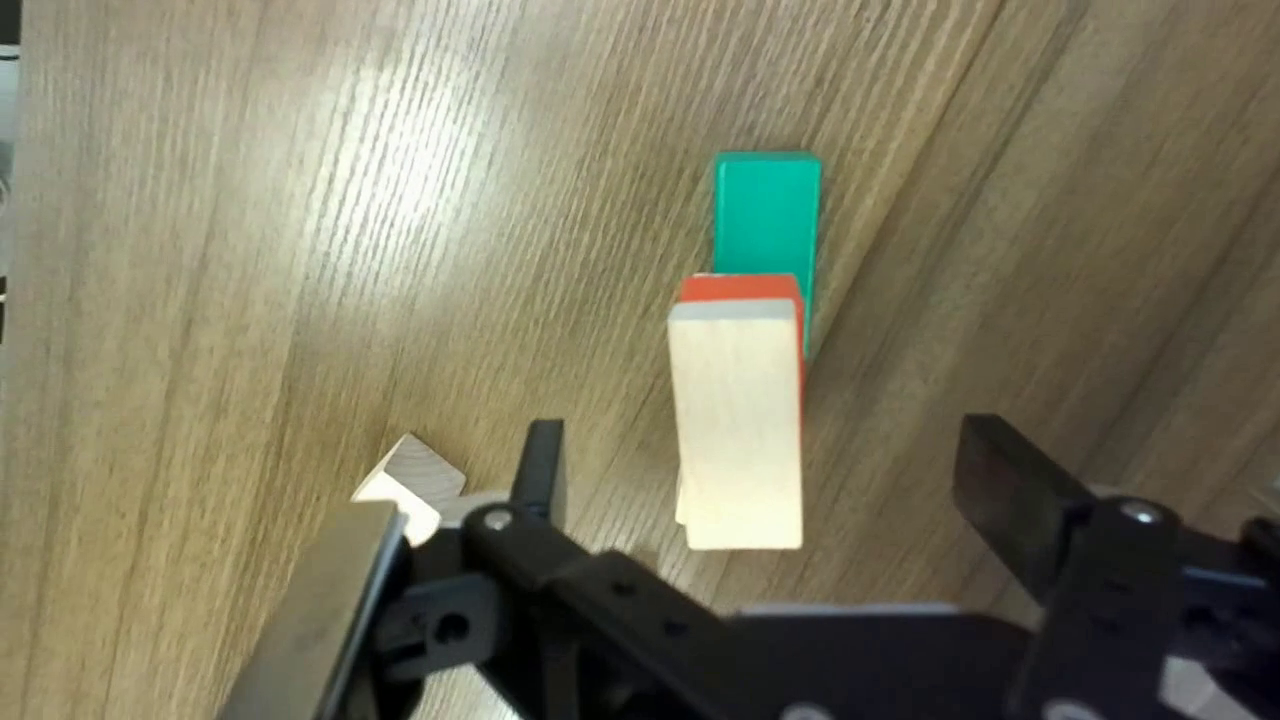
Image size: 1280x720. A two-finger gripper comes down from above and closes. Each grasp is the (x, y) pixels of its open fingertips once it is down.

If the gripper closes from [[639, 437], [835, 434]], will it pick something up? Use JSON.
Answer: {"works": true}

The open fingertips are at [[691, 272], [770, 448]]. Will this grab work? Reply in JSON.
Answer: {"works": false, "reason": "finger_hits_object"}

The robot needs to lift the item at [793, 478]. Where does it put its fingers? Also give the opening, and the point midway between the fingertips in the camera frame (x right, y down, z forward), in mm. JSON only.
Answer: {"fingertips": [[643, 394], [829, 390]], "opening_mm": 54, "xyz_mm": [27, 9, 214]}

